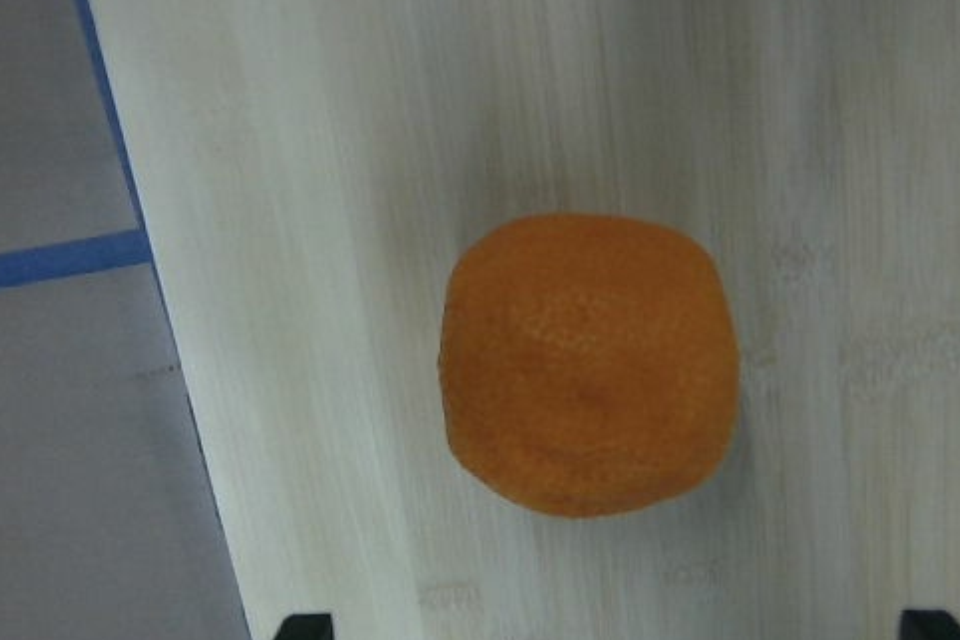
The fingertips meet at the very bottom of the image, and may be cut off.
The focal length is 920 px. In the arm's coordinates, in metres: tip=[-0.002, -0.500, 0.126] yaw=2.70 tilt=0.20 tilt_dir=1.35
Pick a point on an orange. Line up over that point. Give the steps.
Orange: at (586, 351)
Where the gripper would land: (584, 504)
Offset right in the image ≈ 0.000 m
Offset up in the image ≈ 0.037 m
Image right, in the arm's axes = (cos(yaw), sin(yaw)) = (cos(2.70), sin(2.70)) = (-0.904, 0.427)
Image up, in the arm's axes = (-sin(yaw), cos(yaw)) = (-0.427, -0.904)
Move = offset right * image right + offset up * image up = 0.000 * (-0.904, 0.427) + 0.037 * (-0.427, -0.904) = (-0.016, -0.033) m
Target = tip + move = (-0.002, -0.500) + (-0.016, -0.033) = (-0.018, -0.533) m
Distance to move = sqrt((-0.016)^2 + (-0.033)^2) = 0.037 m
Already lined up (within 0.02 m)? 0.037 >= 0.02, so no
